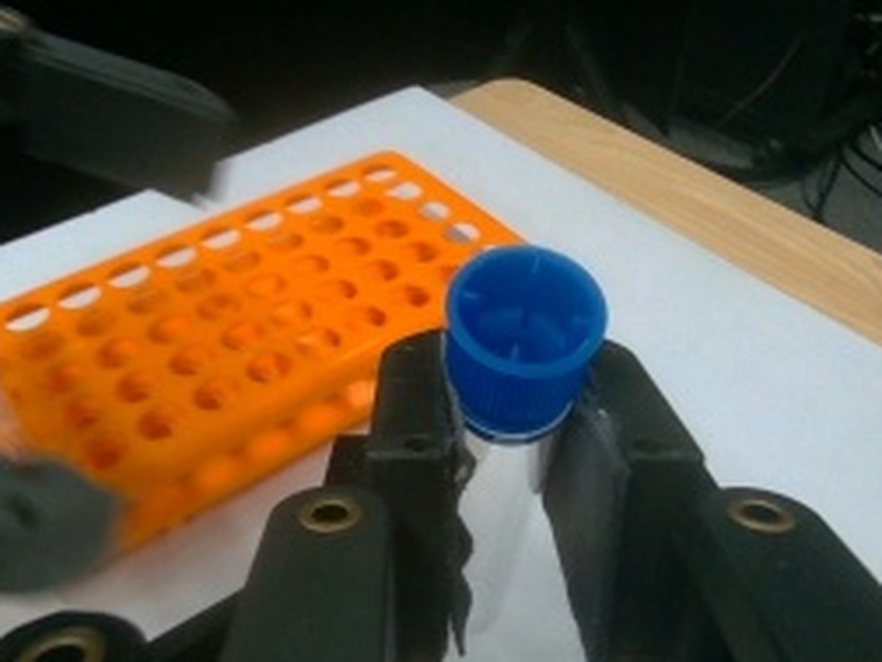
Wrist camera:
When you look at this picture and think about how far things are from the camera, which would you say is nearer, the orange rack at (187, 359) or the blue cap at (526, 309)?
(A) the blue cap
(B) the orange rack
(A)
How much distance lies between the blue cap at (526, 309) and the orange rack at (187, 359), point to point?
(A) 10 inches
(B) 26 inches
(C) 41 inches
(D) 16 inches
(A)
